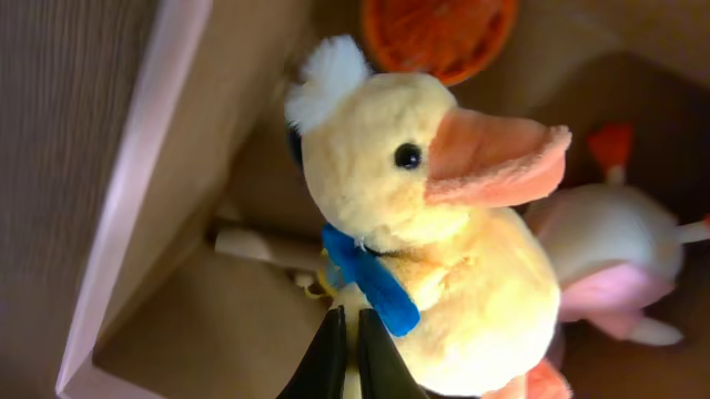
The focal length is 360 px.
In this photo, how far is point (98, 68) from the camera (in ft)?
0.565

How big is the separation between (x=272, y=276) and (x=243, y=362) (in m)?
0.059

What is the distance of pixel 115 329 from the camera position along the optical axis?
0.423 ft

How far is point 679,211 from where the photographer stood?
0.536ft

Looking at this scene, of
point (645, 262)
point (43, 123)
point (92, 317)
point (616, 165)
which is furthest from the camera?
point (43, 123)

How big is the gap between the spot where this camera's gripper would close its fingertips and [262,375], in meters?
0.085

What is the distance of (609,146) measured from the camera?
5.92 inches

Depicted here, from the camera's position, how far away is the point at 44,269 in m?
0.238

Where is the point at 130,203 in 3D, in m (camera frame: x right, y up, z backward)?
(-0.054, -0.001, -0.086)

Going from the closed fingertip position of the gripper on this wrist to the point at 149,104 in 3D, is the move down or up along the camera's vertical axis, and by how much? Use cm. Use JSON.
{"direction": "up", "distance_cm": 5.3}

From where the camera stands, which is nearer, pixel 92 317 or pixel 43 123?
pixel 92 317

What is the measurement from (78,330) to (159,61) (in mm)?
82

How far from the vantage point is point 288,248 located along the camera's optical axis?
20.3cm

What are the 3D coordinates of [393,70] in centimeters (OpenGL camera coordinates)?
(1.4, 4.8, -13.4)

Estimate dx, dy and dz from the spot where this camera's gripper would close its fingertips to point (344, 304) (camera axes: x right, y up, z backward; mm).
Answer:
(-2, 7, 2)

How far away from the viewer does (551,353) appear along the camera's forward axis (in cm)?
16.8

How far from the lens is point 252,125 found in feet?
0.572

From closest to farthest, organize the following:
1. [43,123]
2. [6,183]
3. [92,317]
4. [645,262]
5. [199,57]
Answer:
[199,57]
[92,317]
[645,262]
[43,123]
[6,183]

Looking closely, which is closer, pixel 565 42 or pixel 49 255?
pixel 565 42

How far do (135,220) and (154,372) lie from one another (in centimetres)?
7.3

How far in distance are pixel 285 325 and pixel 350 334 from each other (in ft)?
0.368

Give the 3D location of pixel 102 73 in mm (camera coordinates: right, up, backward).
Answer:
(-123, 62, -173)

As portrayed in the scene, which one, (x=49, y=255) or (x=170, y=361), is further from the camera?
(x=49, y=255)

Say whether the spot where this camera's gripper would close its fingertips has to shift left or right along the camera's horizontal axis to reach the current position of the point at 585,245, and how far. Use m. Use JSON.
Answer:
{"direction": "right", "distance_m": 0.086}

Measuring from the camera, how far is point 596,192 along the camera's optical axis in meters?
0.140

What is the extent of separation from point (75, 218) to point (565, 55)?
273 mm

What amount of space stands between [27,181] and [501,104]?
0.860ft
